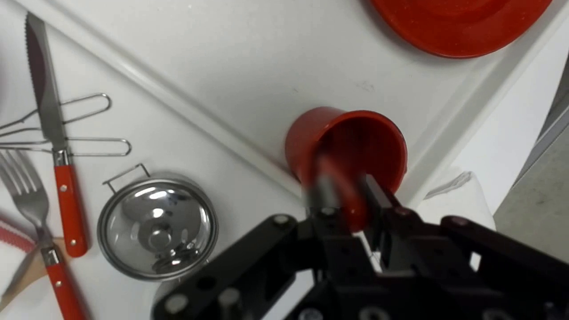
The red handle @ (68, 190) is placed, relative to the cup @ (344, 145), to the left in this shot.
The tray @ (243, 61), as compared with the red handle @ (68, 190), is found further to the right in the image.
